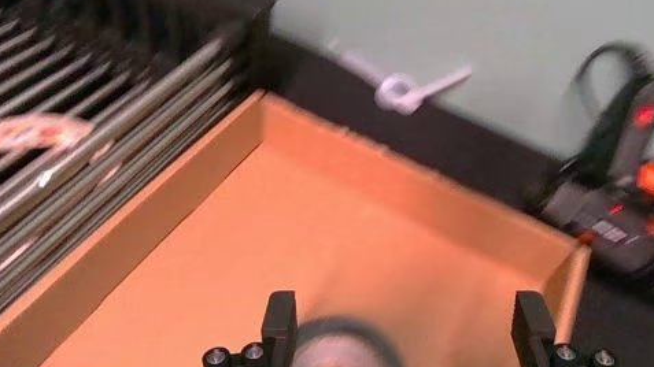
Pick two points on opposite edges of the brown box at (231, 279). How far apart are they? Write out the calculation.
Actual size ≈ 24.8 cm
Opposite edges: (18, 300), (575, 247)
Size in pixels = sqrt((575 - 18)^2 + (300 - 247)^2) = 560 px
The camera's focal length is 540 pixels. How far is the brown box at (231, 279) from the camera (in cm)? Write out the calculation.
Depth = focal length * actual size / size in pixels = 540 * 24.8 / 560 = 23.9 cm
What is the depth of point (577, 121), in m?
0.350
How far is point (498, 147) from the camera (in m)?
0.372
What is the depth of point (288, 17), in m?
0.419
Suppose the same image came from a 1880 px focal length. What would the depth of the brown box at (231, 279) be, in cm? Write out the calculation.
Depth = focal length * actual size / size in pixels = 1880 * 24.8 / 560 = 83.3 cm
